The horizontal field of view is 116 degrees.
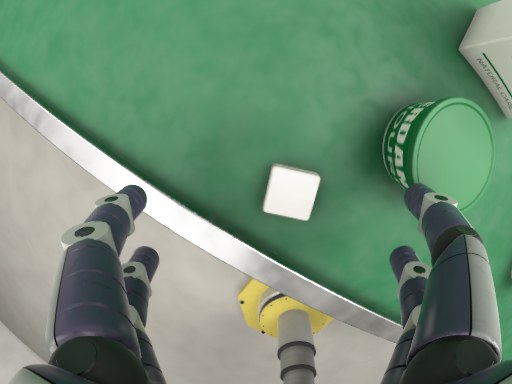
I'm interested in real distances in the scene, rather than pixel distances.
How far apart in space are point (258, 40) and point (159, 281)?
4.634 feet

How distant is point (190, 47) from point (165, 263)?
1.264m

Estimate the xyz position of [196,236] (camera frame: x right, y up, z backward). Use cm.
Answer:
(-6.6, -5.0, -27.3)

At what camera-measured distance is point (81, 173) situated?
1.154 meters

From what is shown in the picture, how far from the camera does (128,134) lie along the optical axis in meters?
0.260

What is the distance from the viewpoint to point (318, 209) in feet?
0.903

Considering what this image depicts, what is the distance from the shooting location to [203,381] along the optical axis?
5.462ft

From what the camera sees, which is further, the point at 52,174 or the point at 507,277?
the point at 52,174

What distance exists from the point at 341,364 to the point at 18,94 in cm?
216.2

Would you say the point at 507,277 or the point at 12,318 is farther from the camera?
the point at 12,318

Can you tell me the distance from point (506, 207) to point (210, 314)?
1.494m

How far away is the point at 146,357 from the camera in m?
0.103

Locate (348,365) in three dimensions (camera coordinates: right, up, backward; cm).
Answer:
(70.4, -132.1, -152.0)

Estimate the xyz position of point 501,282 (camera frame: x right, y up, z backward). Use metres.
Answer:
(0.480, -0.177, -0.303)

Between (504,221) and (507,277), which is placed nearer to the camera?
(504,221)

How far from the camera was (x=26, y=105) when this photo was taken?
233 millimetres

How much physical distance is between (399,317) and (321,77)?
36.8 cm

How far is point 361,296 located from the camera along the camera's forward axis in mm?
312

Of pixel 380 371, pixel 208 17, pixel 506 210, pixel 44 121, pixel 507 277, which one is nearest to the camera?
pixel 208 17

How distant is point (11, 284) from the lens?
156.6 cm

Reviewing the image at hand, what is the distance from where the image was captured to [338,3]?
205mm

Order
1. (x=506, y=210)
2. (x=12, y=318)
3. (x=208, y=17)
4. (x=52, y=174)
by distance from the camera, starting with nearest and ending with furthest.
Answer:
(x=208, y=17) < (x=506, y=210) < (x=52, y=174) < (x=12, y=318)

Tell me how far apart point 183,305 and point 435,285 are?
1.544 meters
